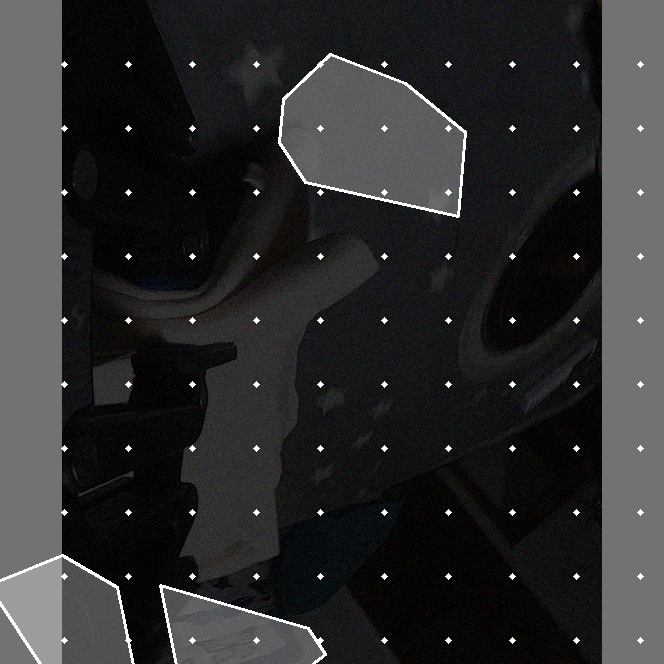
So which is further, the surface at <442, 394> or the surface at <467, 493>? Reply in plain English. The surface at <467, 493>.
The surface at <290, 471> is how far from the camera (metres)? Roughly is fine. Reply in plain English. Roughly 0.4 m.
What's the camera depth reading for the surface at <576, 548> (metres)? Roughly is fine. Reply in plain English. It's about 2.4 m away.
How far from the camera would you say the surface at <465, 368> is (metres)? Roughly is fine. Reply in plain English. About 0.5 m from the camera.
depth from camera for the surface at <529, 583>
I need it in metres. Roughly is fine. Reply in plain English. Estimated at 2.2 m.
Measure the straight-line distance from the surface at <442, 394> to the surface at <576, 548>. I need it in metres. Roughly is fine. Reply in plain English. Approximately 2.7 m.
